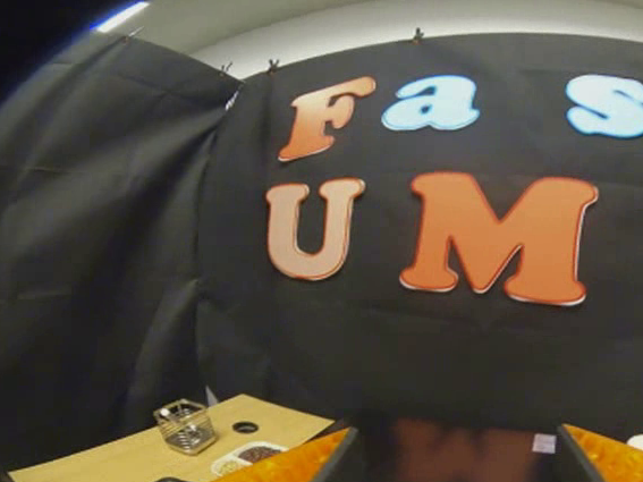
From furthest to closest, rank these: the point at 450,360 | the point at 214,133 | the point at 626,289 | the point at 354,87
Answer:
the point at 214,133 > the point at 354,87 > the point at 450,360 > the point at 626,289

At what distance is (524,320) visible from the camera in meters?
0.585

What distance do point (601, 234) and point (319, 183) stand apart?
2.139ft

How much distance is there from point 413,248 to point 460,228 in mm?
110

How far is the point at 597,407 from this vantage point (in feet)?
1.532

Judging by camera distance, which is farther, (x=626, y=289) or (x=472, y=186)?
(x=472, y=186)

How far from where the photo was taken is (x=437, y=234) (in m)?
0.712

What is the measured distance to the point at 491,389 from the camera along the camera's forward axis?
60.0cm

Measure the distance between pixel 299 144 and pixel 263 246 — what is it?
0.326m

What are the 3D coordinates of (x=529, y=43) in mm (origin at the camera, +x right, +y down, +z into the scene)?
(410, -572, 671)

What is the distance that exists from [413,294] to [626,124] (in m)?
0.602

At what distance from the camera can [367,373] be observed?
0.773m

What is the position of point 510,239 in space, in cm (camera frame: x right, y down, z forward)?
(34.3, -1.0, 62.0)

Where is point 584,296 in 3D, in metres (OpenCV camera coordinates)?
(0.454, 0.101, 0.524)

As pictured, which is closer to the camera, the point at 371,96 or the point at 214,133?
the point at 371,96

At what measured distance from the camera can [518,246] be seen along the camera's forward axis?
0.609 metres

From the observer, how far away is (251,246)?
41.58 inches

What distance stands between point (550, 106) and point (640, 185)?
0.265 meters

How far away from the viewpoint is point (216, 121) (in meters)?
1.292

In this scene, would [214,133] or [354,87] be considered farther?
[214,133]

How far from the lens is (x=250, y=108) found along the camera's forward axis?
119.1 cm

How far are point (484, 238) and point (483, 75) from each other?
0.446 m

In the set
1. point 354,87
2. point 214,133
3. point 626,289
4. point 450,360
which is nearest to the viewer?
point 626,289
